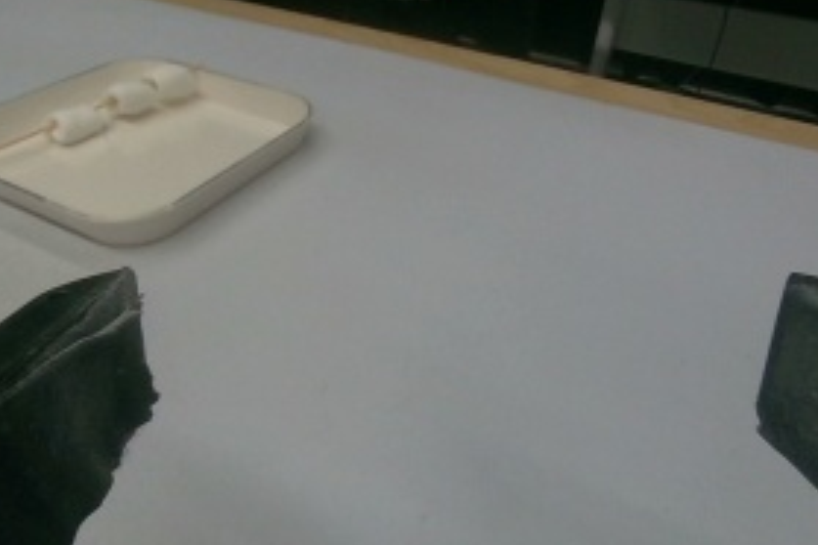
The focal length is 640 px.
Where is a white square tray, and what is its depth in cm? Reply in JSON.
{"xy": [124, 183], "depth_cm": 31.5}
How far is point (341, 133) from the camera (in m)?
0.37
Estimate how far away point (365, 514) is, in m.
0.18
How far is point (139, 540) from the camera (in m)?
0.17
